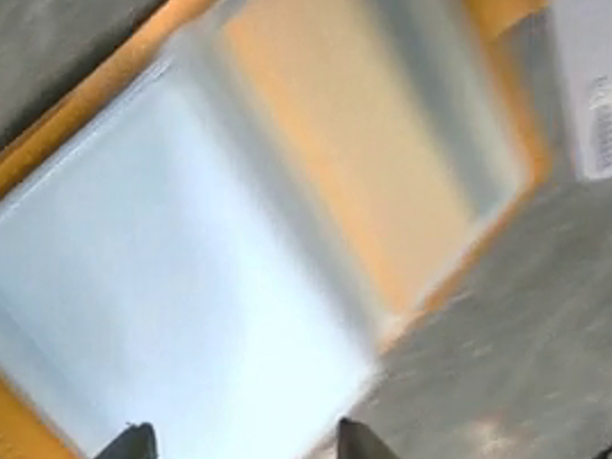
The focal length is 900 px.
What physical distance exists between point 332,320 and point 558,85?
10.5 centimetres

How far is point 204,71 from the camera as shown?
18.2 cm

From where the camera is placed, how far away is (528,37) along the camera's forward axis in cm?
25.4

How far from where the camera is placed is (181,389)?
0.187m

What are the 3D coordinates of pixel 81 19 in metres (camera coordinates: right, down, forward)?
(-0.043, -0.039, 0.172)

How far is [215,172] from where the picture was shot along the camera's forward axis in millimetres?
186

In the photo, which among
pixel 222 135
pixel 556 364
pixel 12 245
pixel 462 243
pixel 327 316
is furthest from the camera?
pixel 556 364

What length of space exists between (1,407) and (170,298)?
0.040 metres

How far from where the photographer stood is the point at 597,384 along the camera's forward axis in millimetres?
301

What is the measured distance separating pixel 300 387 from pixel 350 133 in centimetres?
5.9

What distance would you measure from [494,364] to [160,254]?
0.411ft

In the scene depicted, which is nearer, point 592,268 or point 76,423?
point 76,423

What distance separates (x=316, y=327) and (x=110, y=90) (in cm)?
7.2

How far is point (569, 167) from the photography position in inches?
10.76

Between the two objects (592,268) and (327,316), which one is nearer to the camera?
(327,316)

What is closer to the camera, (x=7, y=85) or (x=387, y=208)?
(x=7, y=85)

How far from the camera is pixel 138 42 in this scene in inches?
7.00

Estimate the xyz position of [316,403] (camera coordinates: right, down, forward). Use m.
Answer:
(0.002, 0.041, 0.211)

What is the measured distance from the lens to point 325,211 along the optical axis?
20.6cm

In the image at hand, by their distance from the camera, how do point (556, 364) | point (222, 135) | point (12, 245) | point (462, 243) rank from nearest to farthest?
point (12, 245) < point (222, 135) < point (462, 243) < point (556, 364)

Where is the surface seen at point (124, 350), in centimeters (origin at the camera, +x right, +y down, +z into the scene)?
(-3.7, 2.4, 17.7)

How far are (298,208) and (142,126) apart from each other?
0.042 meters

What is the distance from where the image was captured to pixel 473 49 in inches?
9.15
